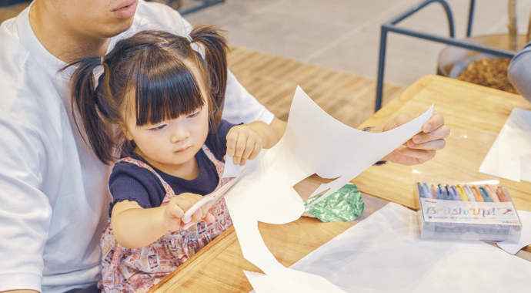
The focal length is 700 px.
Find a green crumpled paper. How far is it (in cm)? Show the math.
Position in the image: (338, 205)
Opposite edges: (305, 211), (362, 200)
Size in pixels = √((362 - 305)² + (211 - 200)²) = 58 px
Physical size ≈ 9.5 cm
Depth = focal length × physical size / size in pixels = 700 × 9.5 / 58 = 114.7 cm
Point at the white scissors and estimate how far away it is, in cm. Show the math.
Position in the image: (209, 200)
Opposite edges: (181, 224), (246, 170)
Size in pixels = √((246 - 181)² + (224 - 170)²) = 85 px
Physical size ≈ 11.8 cm
Depth = focal length × physical size / size in pixels = 700 × 11.8 / 85 = 97.2 cm
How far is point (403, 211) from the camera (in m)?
1.13
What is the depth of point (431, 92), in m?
1.47
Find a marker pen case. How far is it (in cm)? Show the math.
Position in the image: (466, 213)
Opposite edges: (416, 205), (519, 220)
Size in pixels = √((519 - 416)² + (220 - 205)²) = 104 px
Physical size ≈ 16.0 cm
Depth = focal length × physical size / size in pixels = 700 × 16.0 / 104 = 107.7 cm
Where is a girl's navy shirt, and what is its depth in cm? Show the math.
Position in the image: (151, 185)
Opposite edges: (111, 194), (225, 153)
Size in pixels = √((225 - 111)² + (194 - 153)²) = 121 px
Physical size ≈ 20.7 cm
Depth = focal length × physical size / size in pixels = 700 × 20.7 / 121 = 119.8 cm
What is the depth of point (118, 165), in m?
1.18
